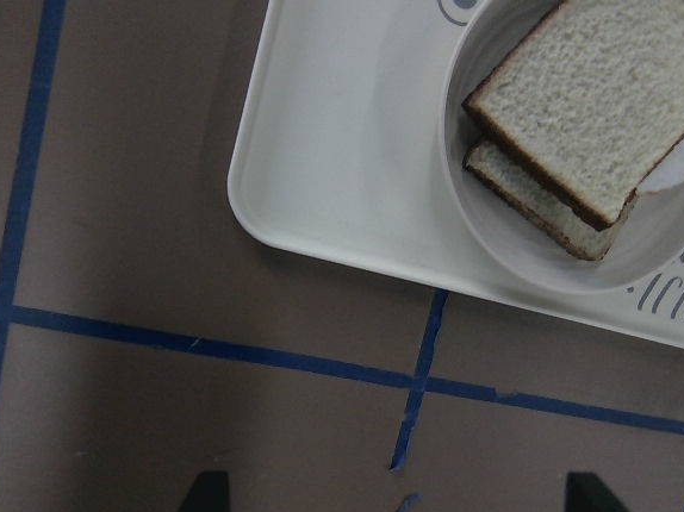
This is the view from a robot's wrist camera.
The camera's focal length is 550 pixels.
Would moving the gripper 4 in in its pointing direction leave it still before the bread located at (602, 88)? Yes.
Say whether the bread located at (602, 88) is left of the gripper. No.
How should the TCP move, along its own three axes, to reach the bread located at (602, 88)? Right: 4.9 in / up: 5.9 in / forward: 6.3 in.
